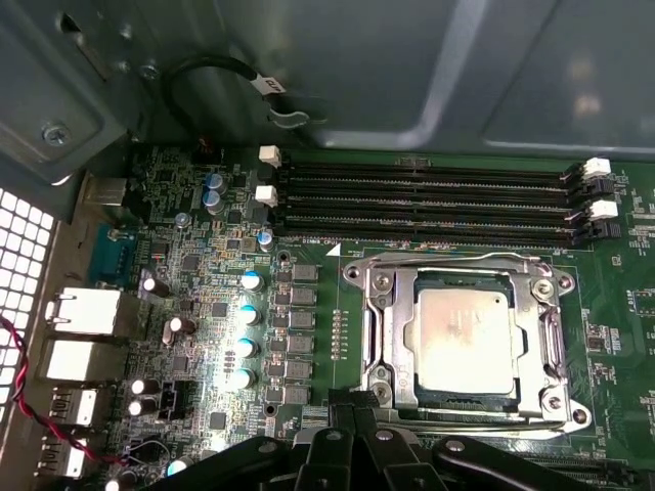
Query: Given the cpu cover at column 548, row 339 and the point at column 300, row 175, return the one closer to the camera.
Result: the cpu cover at column 548, row 339
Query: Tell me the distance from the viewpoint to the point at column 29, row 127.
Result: 122 millimetres
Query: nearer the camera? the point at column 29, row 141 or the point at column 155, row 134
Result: the point at column 29, row 141
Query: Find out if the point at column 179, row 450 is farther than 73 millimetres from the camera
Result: yes
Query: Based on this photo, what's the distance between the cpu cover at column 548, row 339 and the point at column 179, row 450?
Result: 159 millimetres
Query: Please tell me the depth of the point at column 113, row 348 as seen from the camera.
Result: 163 millimetres
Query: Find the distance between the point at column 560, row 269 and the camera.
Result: 182 millimetres
